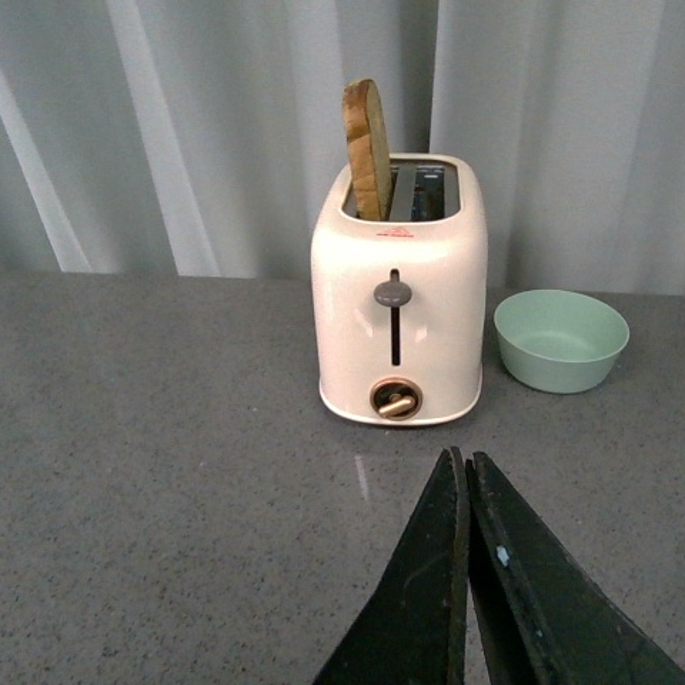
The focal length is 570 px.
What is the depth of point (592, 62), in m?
0.525
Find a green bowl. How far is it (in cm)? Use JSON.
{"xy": [562, 338], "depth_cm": 56.8}
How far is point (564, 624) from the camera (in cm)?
6.1
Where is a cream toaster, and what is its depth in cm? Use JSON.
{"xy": [398, 284], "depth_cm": 36.1}
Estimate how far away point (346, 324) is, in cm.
40.2
